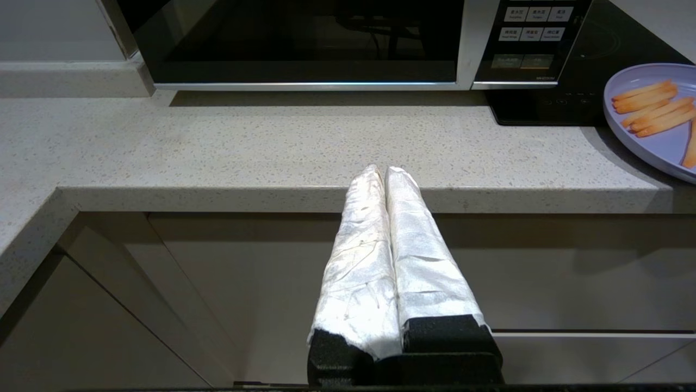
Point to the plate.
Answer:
(663, 150)

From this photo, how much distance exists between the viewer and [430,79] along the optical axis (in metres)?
0.427

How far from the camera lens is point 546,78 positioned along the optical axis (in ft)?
1.361

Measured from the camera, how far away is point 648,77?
0.425m

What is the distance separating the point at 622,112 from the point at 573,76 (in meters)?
0.097

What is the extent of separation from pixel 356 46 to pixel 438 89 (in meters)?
0.112

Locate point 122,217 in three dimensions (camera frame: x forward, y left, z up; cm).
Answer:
(42.7, 27.2, -1.9)

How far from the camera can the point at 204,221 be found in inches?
16.82

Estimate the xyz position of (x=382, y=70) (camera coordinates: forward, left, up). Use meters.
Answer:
(0.423, -0.042, 0.157)

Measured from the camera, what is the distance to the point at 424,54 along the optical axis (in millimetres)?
407

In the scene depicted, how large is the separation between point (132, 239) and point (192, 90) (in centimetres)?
21.3

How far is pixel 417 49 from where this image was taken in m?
0.404

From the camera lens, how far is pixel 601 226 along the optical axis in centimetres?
40.4

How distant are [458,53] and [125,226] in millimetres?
452

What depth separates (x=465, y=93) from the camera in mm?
462
